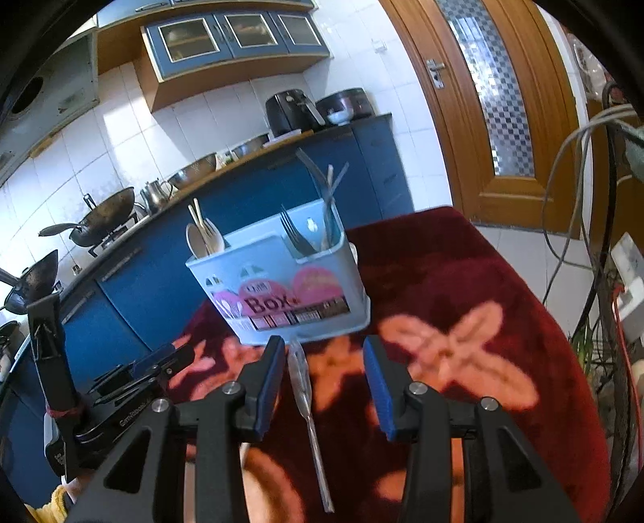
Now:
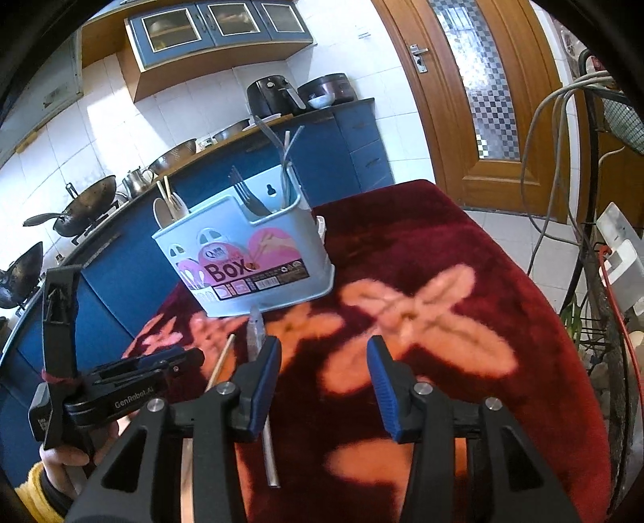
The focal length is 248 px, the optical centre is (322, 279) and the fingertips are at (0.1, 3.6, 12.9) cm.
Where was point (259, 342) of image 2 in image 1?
[301, 374]
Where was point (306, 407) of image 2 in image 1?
[354, 440]
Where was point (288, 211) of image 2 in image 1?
[334, 252]
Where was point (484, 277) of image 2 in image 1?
[510, 314]
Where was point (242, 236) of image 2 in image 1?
[286, 273]
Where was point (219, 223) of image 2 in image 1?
[263, 259]
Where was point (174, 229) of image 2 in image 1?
[212, 261]
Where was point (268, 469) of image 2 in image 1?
[323, 497]
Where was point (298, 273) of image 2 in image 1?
[339, 308]
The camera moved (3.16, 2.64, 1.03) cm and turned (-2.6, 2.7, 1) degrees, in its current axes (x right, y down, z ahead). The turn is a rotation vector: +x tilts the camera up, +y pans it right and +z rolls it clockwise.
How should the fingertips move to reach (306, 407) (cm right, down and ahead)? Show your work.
Match in image 1: (354, 440)
Lens distortion: too large to triangulate
Estimated depth ~ 16.1 cm
Right of the camera ~ -1.2 cm
Down from the camera ~ 9.2 cm
From the fingertips = (right, down, depth) - fingertips = (-1.2, 9.2, 16.1) - (0.1, 3.6, 12.9) = (-1.3, 5.6, 3.2) cm
Is that point where the fingertips would close? no
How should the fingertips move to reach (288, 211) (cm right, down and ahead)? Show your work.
Match in image 1: (334, 252)
Lens distortion: small
Corrected for the turn = (334, 252) rotated by (2.6, -2.7, -1) degrees = (322, 240)
Shift in x = 322 - 288 = 34 px
Pixels from centre = 322 - 322 = 0 px
Depth = (focal length * move right - pixels from centre * move ahead) / shift = (248 * 3.16 - 0 * 1.03) / 34 = (783.68 - 0) / 34 = 783.68 / 34 = 23.0 cm
Right of the camera ~ -3.3 cm
Down from the camera ~ -6.5 cm
From the fingertips = (right, down, depth) - fingertips = (-3.3, -6.5, 23.0) - (0.1, 3.6, 12.9) = (-3.4, -10.1, 10.1) cm
Is that point where the fingertips would close? no
